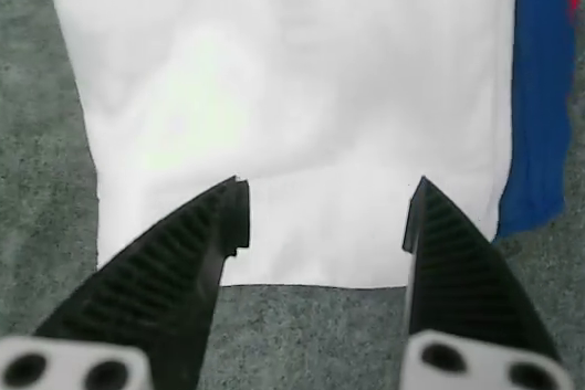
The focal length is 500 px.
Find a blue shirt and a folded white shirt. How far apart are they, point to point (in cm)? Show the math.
Blue shirt: pixel (540, 87), depth ~ 19.0 cm
Folded white shirt: pixel (294, 33), depth ~ 18.7 cm
Difference across the image ~ 9.5 cm
Depth difference = 19.0 - 18.7 = 0.3 cm
Straight-line distance = sqrt(difference across the image**2 + depth difference**2) = sqrt(9.5**2 + 0.3**2) = 9.5 cm
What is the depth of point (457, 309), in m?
0.087
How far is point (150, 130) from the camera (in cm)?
19.6
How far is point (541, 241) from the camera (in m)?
0.269
